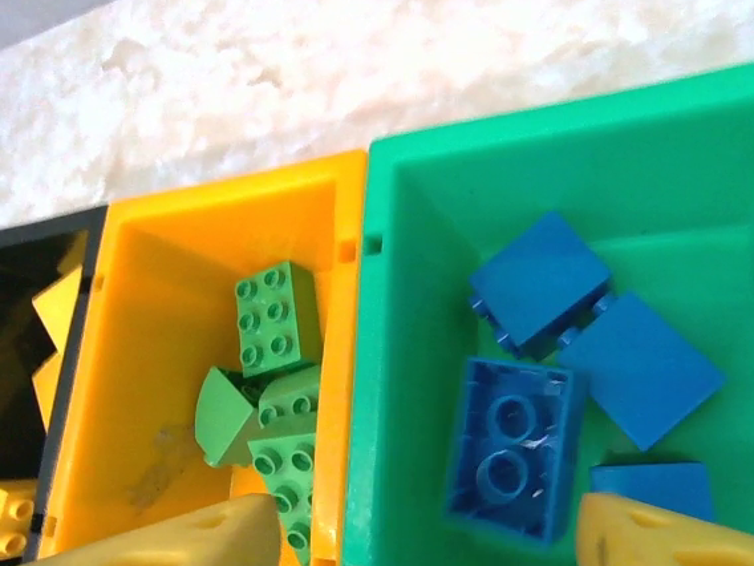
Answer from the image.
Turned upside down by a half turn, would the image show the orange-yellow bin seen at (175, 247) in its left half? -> No.
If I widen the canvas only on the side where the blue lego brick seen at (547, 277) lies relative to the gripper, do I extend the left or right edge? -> Right.
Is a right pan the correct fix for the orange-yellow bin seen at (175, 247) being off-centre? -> No.
